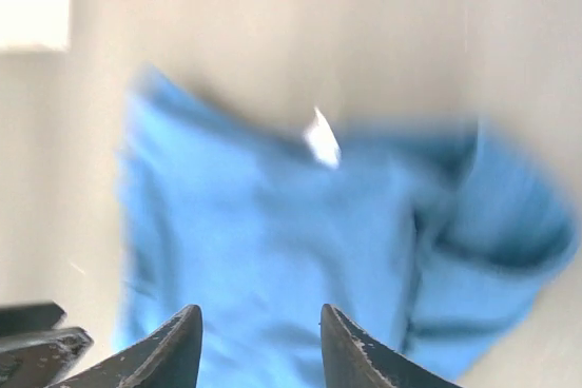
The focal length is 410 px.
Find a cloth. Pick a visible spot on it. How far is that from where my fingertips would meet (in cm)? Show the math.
Where the fingertips would meet: pixel (260, 312), depth ≈ 14.9 cm
Cloth: pixel (433, 236), depth ≈ 20.4 cm
Forward = object depth - fingertip depth = 20.4 - 14.9 = 5.5 cm
Right of the fingertips ≈ 8.4 cm
Down from the fingertips ≈ -3.0 cm
Total distance = sqrt(forward^2 + right^2 + down^2) = sqrt(5.5^2 + 8.4^2 + (-3.0)^2) = 10.5 cm
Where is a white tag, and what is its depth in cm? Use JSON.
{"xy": [318, 136], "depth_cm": 25.2}
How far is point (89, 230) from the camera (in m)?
0.384
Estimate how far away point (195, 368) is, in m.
0.134
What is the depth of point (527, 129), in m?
0.199
